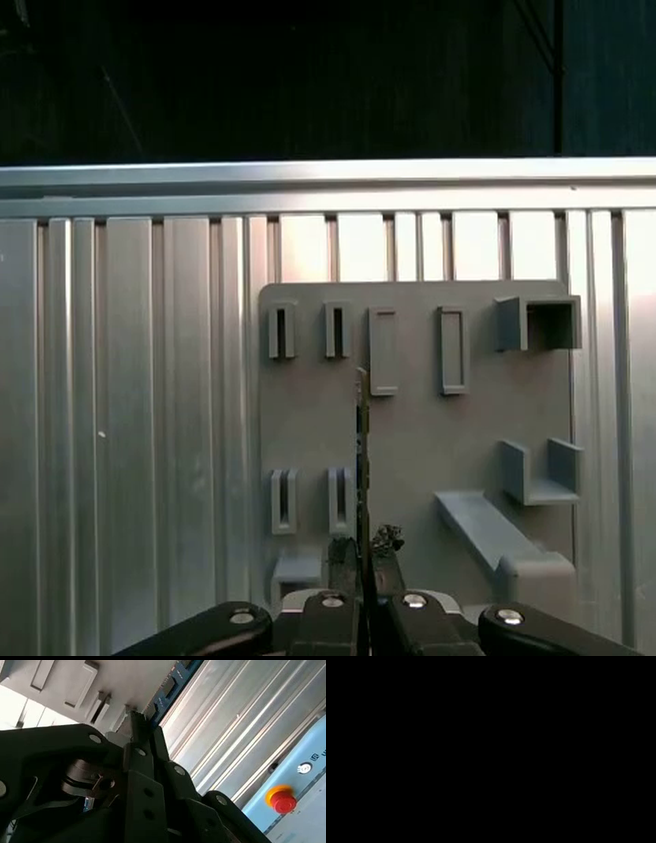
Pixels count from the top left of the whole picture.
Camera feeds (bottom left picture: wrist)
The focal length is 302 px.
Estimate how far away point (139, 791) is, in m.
0.10
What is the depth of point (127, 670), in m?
0.34
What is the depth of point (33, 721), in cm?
38.3
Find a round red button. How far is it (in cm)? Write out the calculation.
Pixel: (280, 800)
Edges: (277, 792), (290, 812)
Span in pixels = √((290 - 277)² + (812 - 792)²) = 24 px
Physical span ≈ 3.0 cm
Distance from the camera = focal length × physical span / span in pixels = 302 × 3.0 / 24 = 37.8 cm
